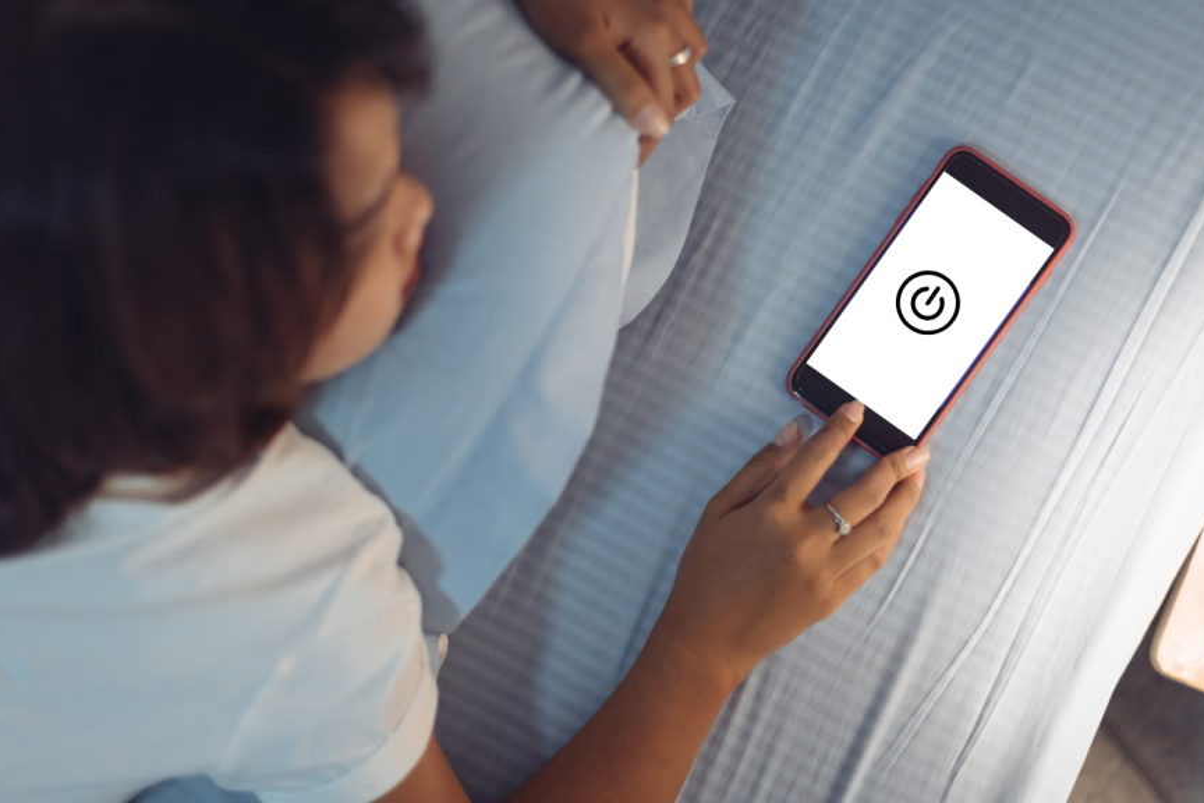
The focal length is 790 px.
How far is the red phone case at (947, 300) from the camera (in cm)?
61.7
